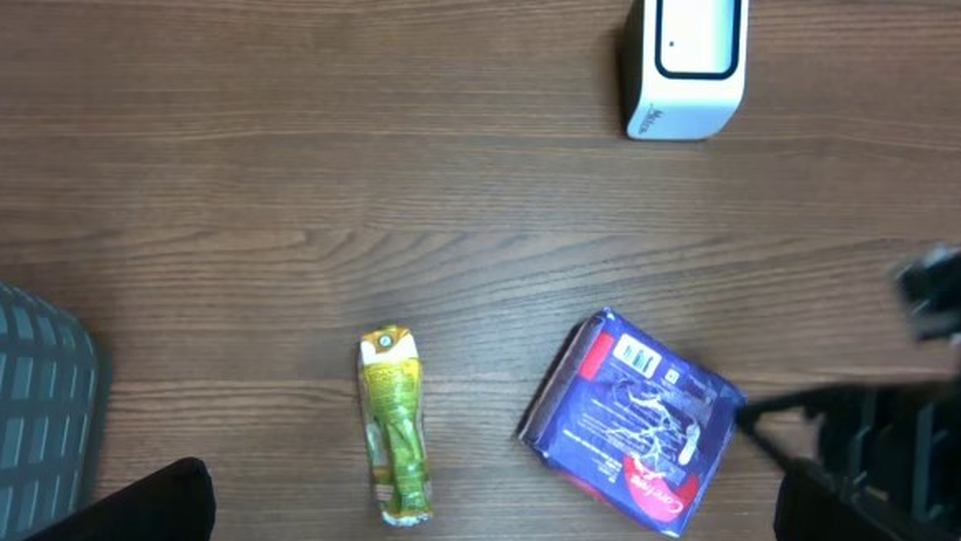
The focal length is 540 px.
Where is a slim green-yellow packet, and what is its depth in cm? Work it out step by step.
Pixel: (389, 361)
Edges: (386, 328), (402, 524)
Apparent size = sqrt((402 - 386)^2 + (524 - 328)^2) = 197 px
Real size: about 13.5 cm
Distance from the camera = focal length * real size / apparent size = 540 * 13.5 / 197 = 37.0 cm
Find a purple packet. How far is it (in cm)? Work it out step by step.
Pixel: (627, 422)
Edges: (553, 373), (715, 470)
Apparent size = sqrt((715 - 553)^2 + (470 - 373)^2) = 189 px
Real size: about 13.4 cm
Distance from the camera = focal length * real size / apparent size = 540 * 13.4 / 189 = 38.3 cm
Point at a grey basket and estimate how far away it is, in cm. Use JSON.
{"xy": [32, 373], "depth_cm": 31.2}
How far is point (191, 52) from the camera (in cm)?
46.7
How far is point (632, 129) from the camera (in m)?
0.478
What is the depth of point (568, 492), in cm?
42.8
